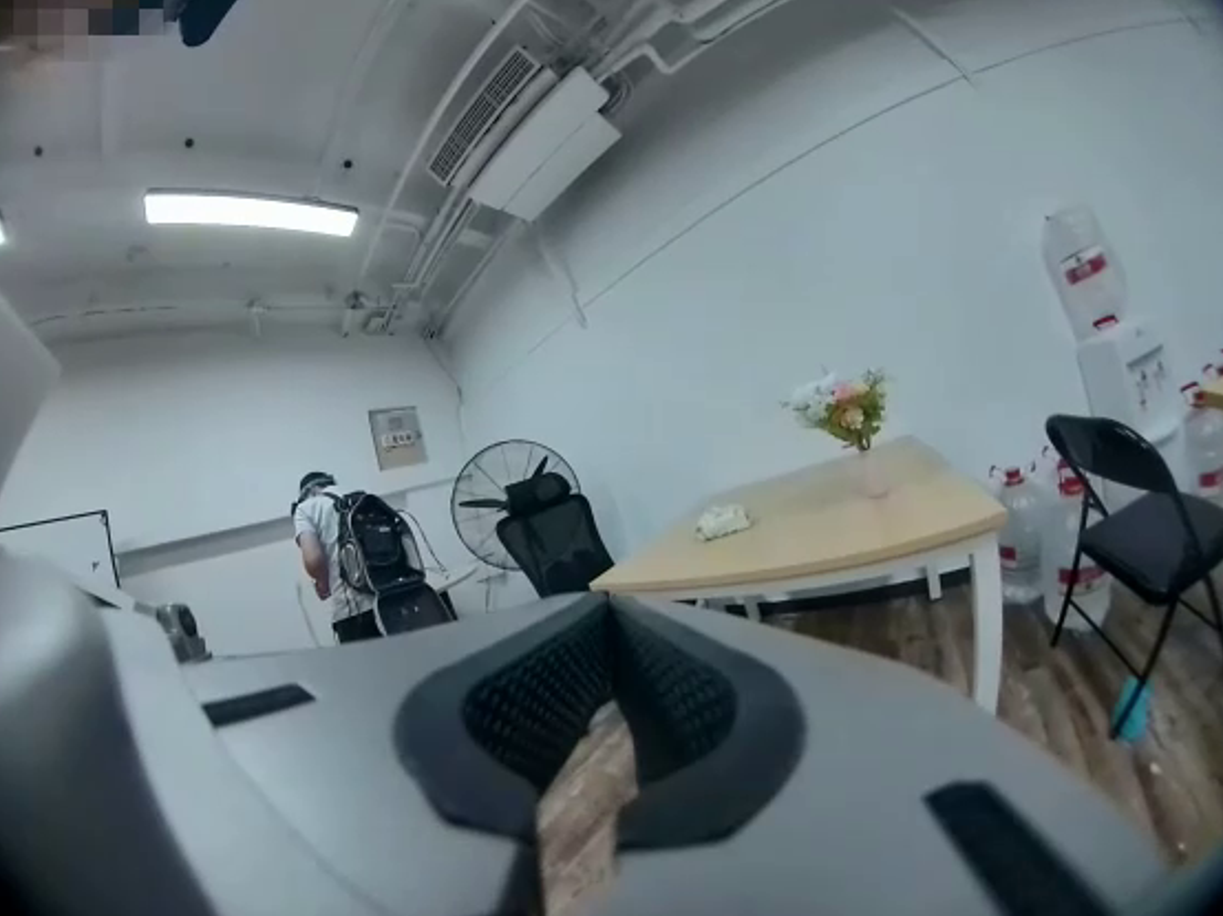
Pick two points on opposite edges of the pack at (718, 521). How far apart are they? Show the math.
Real size: about 15.9 cm
Edges: (696, 525), (749, 517)
Size in the image = sqrt((749 - 696)^2 + (525 - 517)^2) = 54 px
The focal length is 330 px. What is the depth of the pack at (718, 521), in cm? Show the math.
Distance from the camera = focal length * real size / size in the image = 330 * 15.9 / 54 = 97.2 cm
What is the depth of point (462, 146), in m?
1.326
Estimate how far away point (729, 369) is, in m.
1.611
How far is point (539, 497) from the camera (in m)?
1.590
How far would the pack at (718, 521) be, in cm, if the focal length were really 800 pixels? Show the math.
Distance from the camera = focal length * real size / size in the image = 800 * 15.9 / 54 = 235.6 cm
